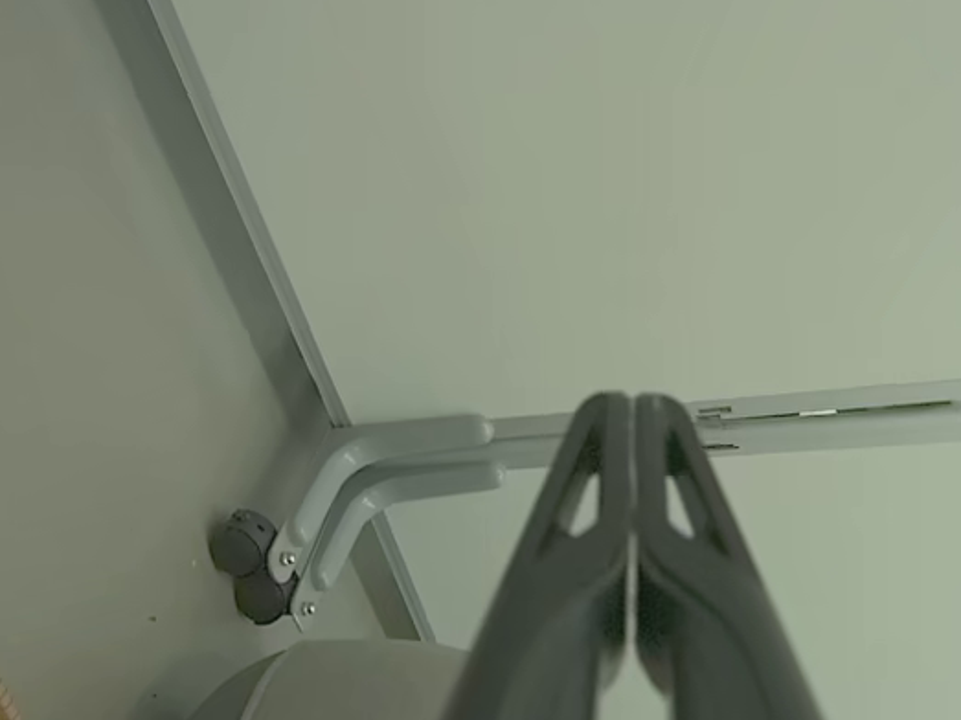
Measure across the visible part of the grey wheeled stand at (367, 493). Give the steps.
Real size ≈ 29.1 cm
Edge pixels: (234, 587), (476, 417)
Size in the image = √((476 - 234)² + (587 - 417)²) = 296 px
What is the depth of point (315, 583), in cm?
93.3
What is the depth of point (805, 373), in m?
0.900
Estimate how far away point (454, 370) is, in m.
0.926
